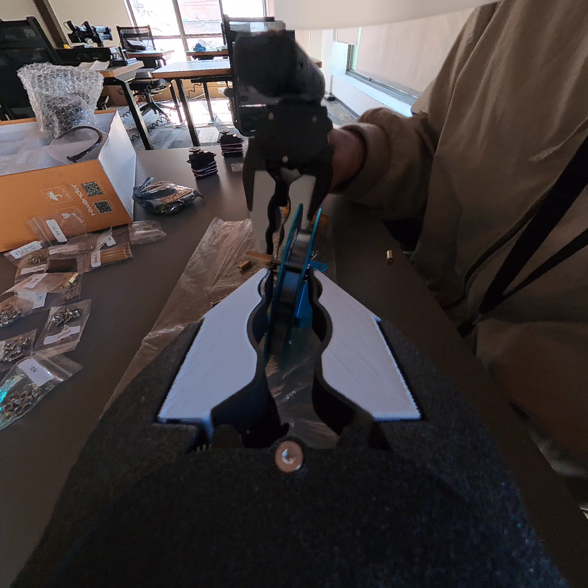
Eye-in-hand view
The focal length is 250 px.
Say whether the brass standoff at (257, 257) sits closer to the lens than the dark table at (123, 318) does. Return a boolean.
true

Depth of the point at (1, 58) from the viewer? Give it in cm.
137.1 cm

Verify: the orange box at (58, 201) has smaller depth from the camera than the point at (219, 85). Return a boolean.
true

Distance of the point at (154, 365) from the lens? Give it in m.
0.076 m

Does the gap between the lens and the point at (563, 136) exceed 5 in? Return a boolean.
true

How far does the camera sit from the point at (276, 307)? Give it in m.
0.134 m

